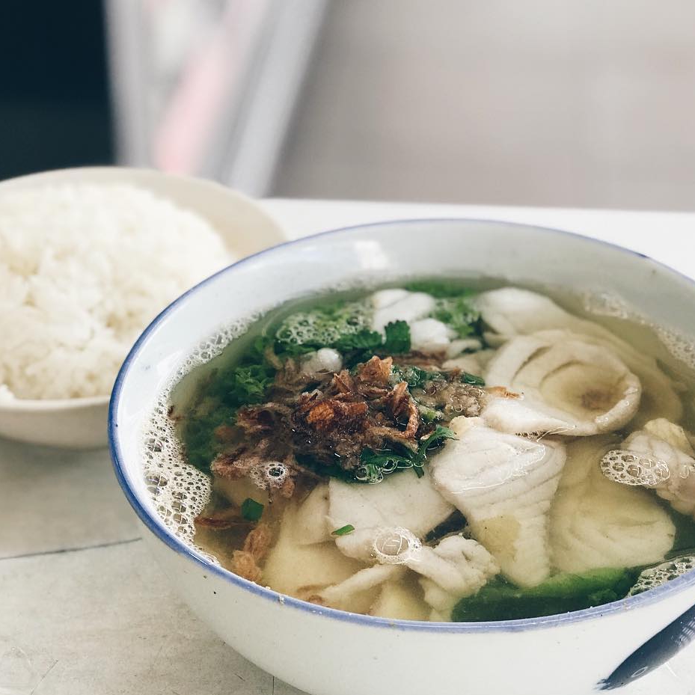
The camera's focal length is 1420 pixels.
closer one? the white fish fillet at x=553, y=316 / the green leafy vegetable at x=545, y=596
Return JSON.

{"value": "green leafy vegetable"}

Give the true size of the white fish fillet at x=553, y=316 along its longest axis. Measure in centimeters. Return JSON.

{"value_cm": 7.2}

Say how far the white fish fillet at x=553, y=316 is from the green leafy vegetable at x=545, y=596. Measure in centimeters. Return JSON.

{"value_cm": 11.6}

